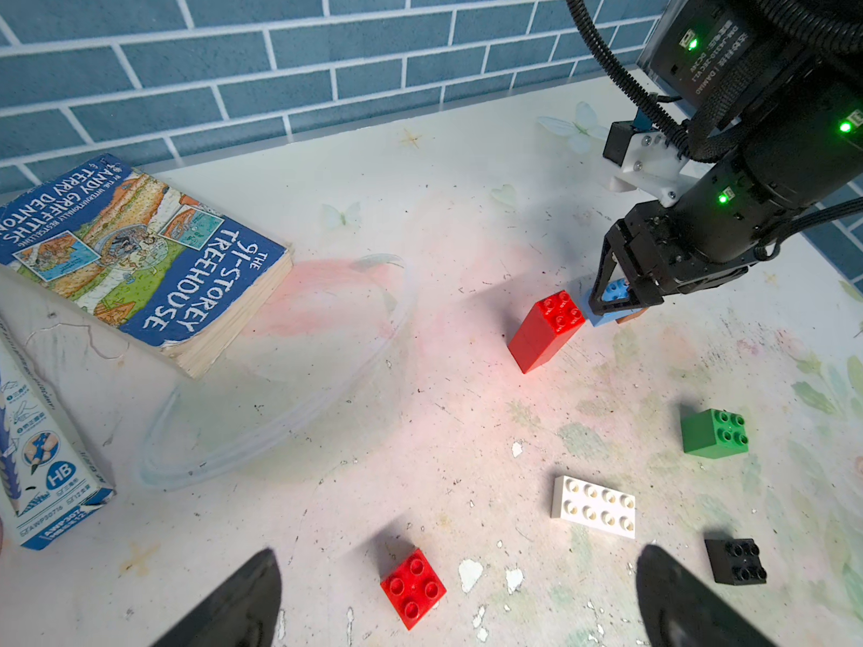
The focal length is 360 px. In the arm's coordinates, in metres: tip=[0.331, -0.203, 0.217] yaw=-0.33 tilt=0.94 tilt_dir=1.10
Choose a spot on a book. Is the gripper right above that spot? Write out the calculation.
Book: at (108, 236)
Going straight down, the gripper lands at: (406, 544)
Offset right in the image ≈ -0.261 m
Offset up in the image ≈ 0.213 m
Image right, in the arm's axes = (cos(yaw), sin(yaw)) = (cos(-0.33), sin(-0.33)) = (0.946, -0.324)
Image up, in the arm's axes = (-sin(yaw), cos(yaw)) = (0.324, 0.946)
Move = offset right × image right + offset up × image up = -0.261 × (0.946, -0.324) + 0.213 × (0.324, 0.946) = (-0.178, 0.286) m
New position = tip + move = (0.331, -0.203) + (-0.178, 0.286) = (0.153, 0.083) m
Distance to move = √((-0.178)² + 0.286²) = 0.337 m
Lined up (within 0.02 m)? 0.337 ≥ 0.02, so no
